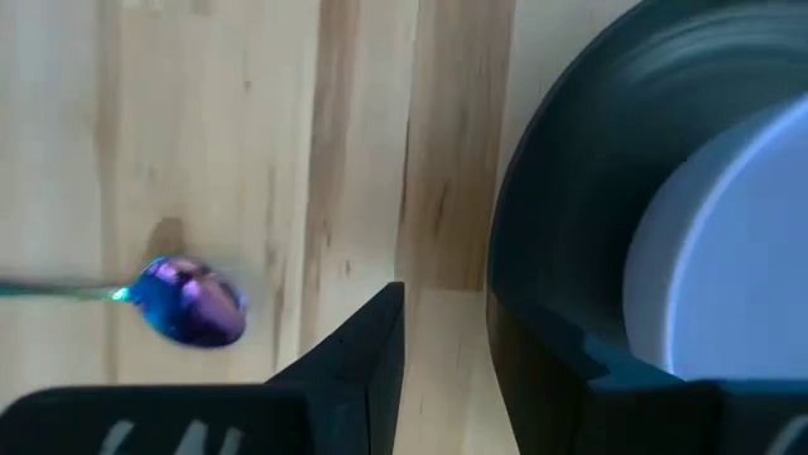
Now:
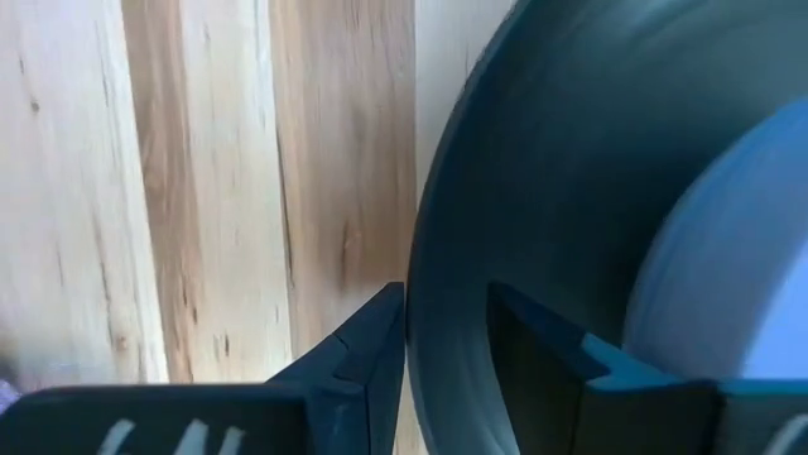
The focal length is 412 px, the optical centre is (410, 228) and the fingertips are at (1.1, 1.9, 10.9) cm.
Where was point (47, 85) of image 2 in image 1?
[260, 74]
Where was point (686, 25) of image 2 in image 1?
[693, 70]
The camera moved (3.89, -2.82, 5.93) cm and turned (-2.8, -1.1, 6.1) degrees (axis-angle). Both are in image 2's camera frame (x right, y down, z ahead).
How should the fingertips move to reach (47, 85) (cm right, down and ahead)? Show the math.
Match in image 1: (260, 74)
Lens distortion: small
Corrected for the turn = (260, 74) rotated by (2.8, 1.1, -6.1) degrees = (249, 69)
Shift in x = 249 - 47 = 202 px
Pixels from centre = 249 - 410 = -161 px
Depth = (focal length * move right - pixels from centre * move ahead) / shift = (412 * 3.89 - (-161) * 5.93) / 202 = (1602.68 - (-954.73)) / 202 = 2557.41 / 202 = 12.7 cm
Right of the camera ≈ -11.4 cm
Down from the camera ≈ -4.5 cm
Offset = (right, down, depth) - fingertips = (-11.4, -4.5, 12.7) - (1.1, 1.9, 10.9) = (-12.5, -6.4, 1.8) cm
Between the fingers? no
